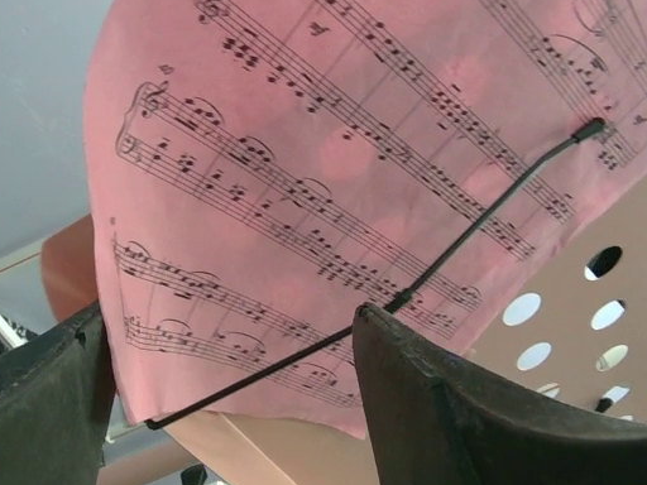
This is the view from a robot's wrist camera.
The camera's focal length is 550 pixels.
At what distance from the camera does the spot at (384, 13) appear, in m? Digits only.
0.166
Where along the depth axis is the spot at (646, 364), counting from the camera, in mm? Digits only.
355
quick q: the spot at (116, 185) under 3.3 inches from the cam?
no
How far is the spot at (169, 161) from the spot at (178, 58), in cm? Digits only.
3.0
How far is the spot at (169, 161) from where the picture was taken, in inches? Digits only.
6.3
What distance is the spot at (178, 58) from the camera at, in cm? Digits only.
14.8
